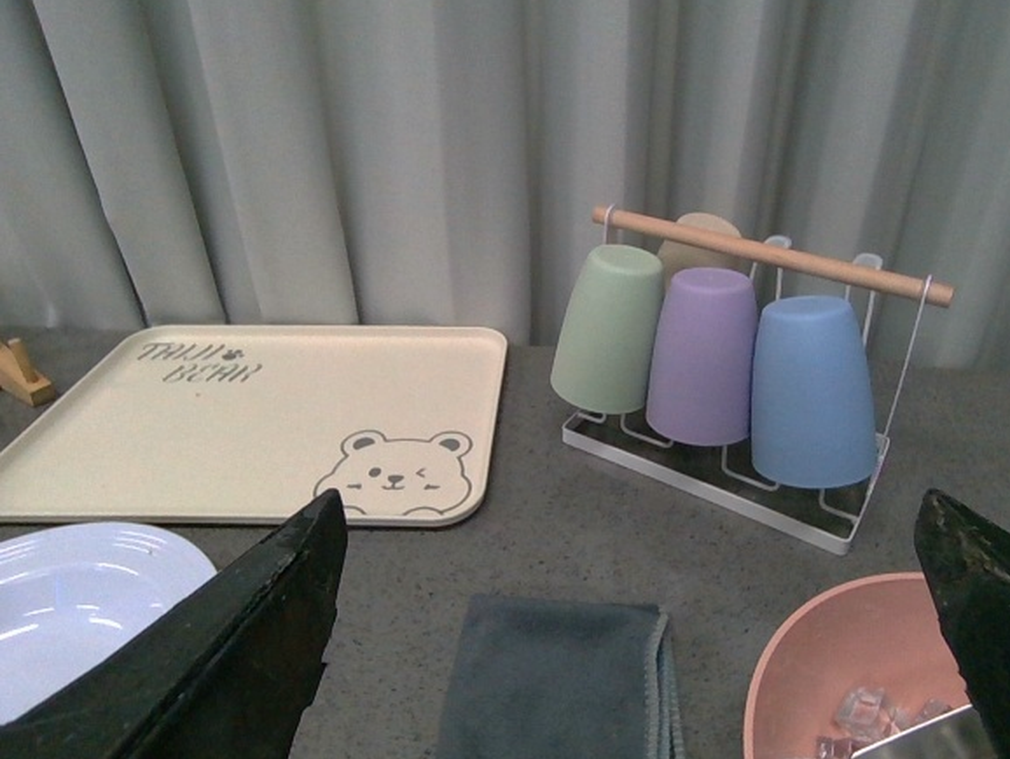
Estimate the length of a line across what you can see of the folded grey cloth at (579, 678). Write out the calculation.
Actual size ≈ 12.2 cm
Edges: (449, 678), (675, 678)
Apparent size = 675 - 449 = 226 px
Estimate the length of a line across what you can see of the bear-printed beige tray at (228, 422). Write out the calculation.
Actual size ≈ 39.3 cm
Edges: (32, 424), (497, 428)
Apparent size = sqrt((497 - 32)^2 + (428 - 424)^2) = 465 px
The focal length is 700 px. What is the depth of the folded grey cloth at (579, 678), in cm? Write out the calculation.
Distance from the camera = focal length * actual size / apparent size = 700 * 12.2 / 226 = 37.8 cm
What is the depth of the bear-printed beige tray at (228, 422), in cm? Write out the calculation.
Distance from the camera = focal length * actual size / apparent size = 700 * 39.3 / 465 = 59.2 cm
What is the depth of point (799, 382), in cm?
41.6
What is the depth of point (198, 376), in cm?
65.0
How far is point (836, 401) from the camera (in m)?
0.414
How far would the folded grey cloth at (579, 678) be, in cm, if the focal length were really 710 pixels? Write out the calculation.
Distance from the camera = focal length * actual size / apparent size = 710 * 12.2 / 226 = 38.3 cm
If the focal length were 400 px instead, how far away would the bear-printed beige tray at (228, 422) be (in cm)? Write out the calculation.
Distance from the camera = focal length * actual size / apparent size = 400 * 39.3 / 465 = 33.8 cm
